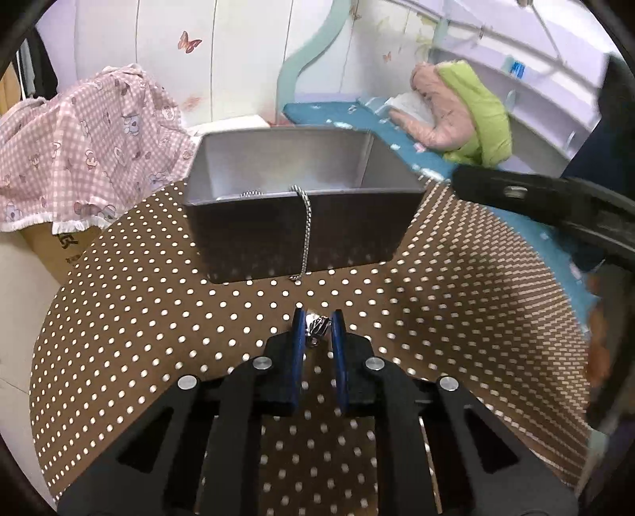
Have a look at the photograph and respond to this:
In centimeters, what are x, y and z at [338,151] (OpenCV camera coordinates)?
(1.9, -9.2, 20.1)

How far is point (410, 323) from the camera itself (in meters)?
0.153

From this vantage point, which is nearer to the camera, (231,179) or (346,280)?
(346,280)

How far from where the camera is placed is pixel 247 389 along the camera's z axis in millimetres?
62

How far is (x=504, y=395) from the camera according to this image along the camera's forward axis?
0.383ft

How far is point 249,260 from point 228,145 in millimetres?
98

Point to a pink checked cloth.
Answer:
(91, 147)

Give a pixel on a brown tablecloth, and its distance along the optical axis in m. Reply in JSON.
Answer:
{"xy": [159, 337], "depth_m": 0.124}

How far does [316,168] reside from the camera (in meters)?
0.212

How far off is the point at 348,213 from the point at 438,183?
0.707 ft

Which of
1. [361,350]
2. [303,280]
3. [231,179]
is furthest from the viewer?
[231,179]

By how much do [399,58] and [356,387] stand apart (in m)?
1.900

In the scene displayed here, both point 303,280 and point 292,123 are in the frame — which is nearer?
point 303,280

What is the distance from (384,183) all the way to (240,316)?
5.79 inches

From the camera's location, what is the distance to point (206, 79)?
36.13 inches

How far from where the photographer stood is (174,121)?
81.2cm

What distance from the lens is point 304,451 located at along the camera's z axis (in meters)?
0.096

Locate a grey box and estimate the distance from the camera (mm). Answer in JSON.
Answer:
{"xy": [302, 234], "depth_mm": 140}

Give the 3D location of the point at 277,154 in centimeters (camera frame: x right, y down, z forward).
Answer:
(-3.3, -8.5, 19.0)

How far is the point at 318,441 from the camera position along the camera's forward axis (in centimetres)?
10.0
